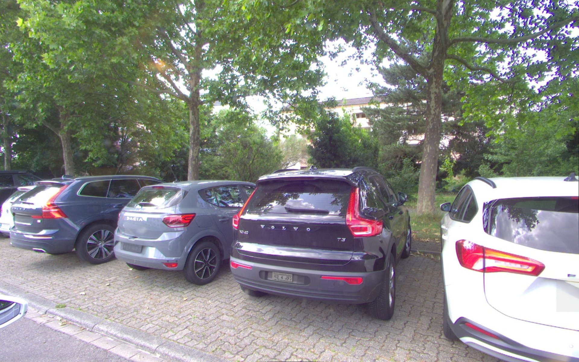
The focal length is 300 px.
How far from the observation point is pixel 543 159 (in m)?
16.3

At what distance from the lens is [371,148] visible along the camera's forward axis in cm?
1577

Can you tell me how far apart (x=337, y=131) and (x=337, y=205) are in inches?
507

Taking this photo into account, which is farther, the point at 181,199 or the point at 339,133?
the point at 339,133

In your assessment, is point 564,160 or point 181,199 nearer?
point 181,199

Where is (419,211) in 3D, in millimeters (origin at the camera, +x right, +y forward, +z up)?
(3768, 8628, -689)

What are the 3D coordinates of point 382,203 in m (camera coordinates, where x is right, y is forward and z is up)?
(1.07, 3.40, -0.19)

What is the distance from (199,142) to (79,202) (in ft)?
26.4

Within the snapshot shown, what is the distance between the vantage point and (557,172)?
54.8 ft

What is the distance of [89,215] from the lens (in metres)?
5.47

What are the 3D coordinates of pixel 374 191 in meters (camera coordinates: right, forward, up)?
(0.96, 3.37, -0.05)

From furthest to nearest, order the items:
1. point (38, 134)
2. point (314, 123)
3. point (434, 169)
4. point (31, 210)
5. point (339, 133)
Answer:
point (38, 134) → point (314, 123) → point (339, 133) → point (434, 169) → point (31, 210)

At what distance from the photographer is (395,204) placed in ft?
13.9

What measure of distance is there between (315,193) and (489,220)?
1.50 m

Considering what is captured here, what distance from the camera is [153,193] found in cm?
506

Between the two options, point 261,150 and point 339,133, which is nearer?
point 339,133

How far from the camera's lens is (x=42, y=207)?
503 cm

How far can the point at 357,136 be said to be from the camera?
18479mm

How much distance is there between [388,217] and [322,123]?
13.1 metres

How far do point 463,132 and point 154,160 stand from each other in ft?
90.5

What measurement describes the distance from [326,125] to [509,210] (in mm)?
13256

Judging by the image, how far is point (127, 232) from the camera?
4.47 metres

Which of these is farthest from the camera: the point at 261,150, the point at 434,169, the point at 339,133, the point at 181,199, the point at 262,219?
the point at 261,150
